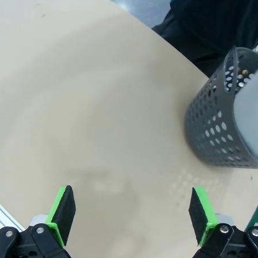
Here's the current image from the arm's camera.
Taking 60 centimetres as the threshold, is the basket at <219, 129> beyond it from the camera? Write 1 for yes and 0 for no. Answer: 0
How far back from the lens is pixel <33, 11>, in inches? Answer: 19.3 inches
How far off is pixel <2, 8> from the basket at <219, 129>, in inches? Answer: 26.6 inches
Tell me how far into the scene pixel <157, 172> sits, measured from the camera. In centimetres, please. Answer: 45.0 centimetres
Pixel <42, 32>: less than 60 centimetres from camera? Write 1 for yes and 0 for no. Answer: 1
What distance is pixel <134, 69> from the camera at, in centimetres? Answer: 50.1 centimetres
